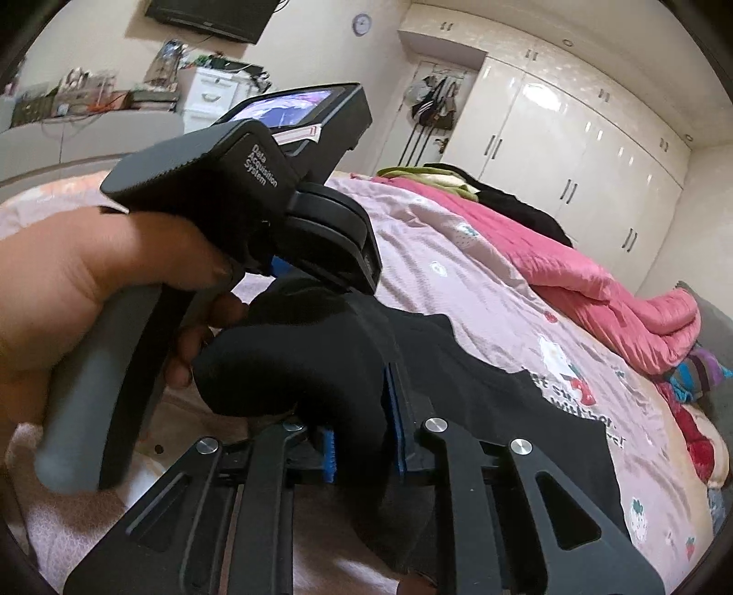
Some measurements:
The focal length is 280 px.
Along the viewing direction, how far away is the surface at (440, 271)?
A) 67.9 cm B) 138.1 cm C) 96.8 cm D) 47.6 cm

D

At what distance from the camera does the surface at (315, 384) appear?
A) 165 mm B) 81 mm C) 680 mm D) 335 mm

B

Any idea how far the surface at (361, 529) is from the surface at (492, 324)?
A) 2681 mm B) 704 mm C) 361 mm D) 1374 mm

C

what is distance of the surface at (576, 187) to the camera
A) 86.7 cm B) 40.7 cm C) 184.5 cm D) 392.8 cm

C

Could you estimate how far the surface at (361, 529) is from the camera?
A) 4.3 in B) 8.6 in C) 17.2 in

A

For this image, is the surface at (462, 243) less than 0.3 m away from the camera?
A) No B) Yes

A

